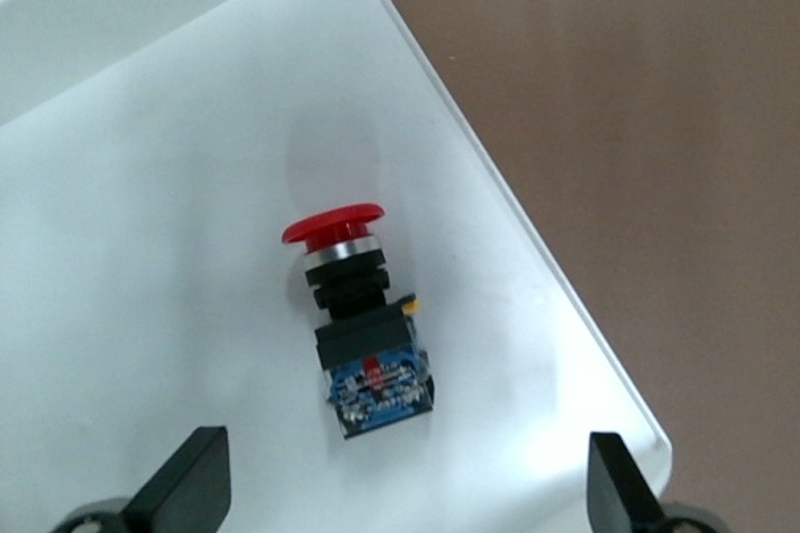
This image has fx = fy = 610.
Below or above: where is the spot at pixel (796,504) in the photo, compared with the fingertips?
below
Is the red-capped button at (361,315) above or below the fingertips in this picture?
above
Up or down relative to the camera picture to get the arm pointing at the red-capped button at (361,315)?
up
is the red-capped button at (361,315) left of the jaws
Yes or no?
yes
